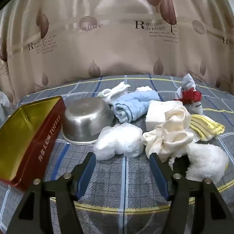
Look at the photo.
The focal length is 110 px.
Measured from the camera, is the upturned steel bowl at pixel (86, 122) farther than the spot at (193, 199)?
Yep.
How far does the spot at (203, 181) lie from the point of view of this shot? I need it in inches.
Looks like 2.1 in.
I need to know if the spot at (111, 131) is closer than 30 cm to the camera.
Yep.
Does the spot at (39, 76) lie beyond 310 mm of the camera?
Yep.
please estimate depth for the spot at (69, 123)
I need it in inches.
About 7.3 in.
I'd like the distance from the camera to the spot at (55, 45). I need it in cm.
The spot at (55, 45) sits about 37.2 cm away.
